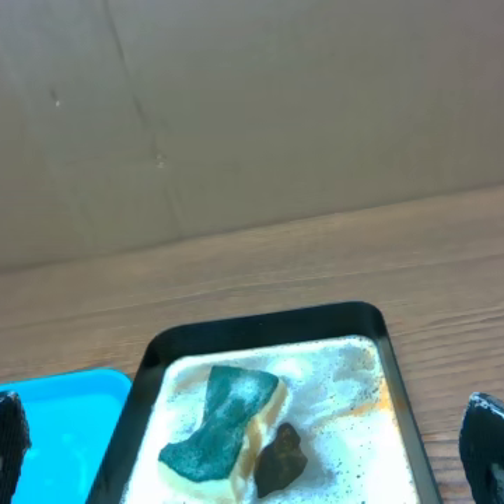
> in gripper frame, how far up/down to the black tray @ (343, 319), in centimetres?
13.0 cm down.
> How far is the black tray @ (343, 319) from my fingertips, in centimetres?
Around 28.1 cm.
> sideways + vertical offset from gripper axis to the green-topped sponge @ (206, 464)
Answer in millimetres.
21 mm left / 152 mm down.
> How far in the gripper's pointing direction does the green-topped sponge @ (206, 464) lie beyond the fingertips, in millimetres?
Around 116 mm.
